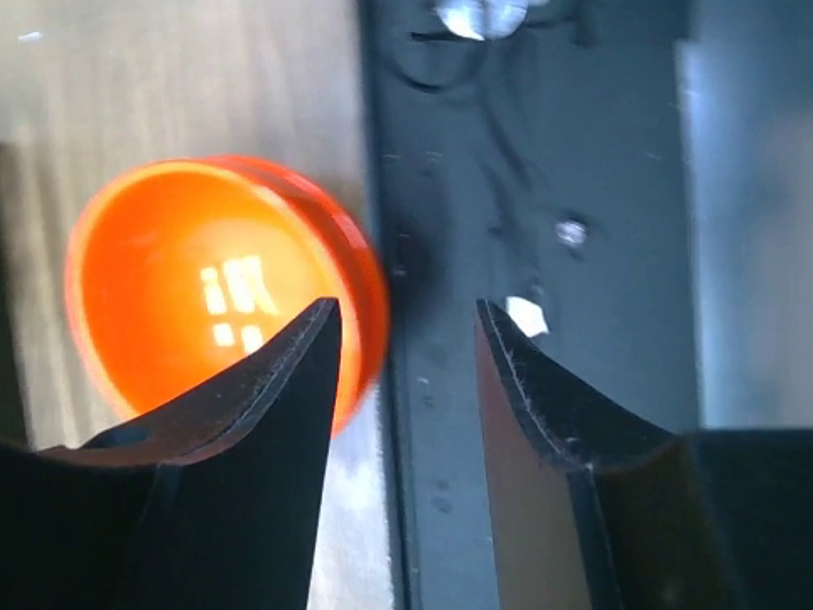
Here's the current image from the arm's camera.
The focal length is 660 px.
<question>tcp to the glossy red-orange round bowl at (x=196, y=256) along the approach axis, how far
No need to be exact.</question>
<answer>roughly 7 centimeters</answer>
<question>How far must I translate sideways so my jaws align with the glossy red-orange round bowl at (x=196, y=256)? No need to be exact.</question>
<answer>8 centimeters left</answer>
